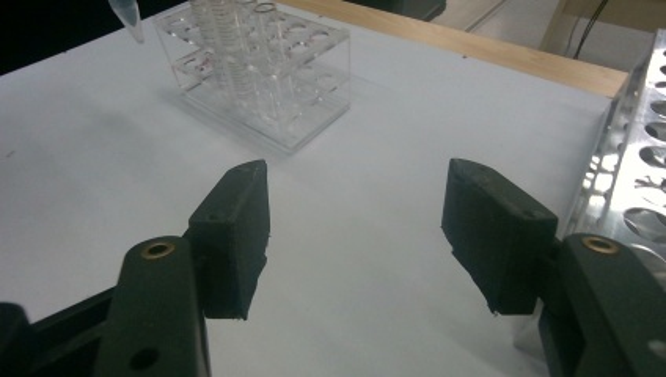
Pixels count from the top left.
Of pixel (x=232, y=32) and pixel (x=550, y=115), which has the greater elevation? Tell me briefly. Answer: The one that's higher is pixel (x=232, y=32).
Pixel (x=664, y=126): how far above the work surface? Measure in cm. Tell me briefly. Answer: Measured up from the work surface, pixel (x=664, y=126) is at 7.3 cm.
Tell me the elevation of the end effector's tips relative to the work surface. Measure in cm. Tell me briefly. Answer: The fingertips are 10.2 cm off the work surface.
